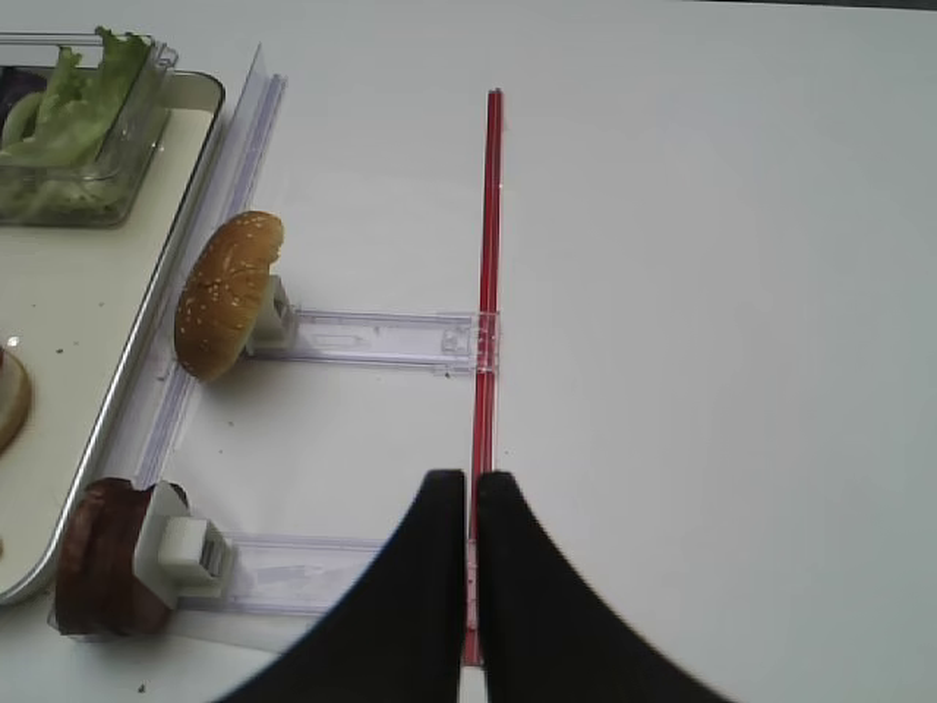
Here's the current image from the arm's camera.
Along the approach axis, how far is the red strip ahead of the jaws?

Approximately 22.2 centimeters.

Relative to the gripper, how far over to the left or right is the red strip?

Right: 0.7 centimeters.

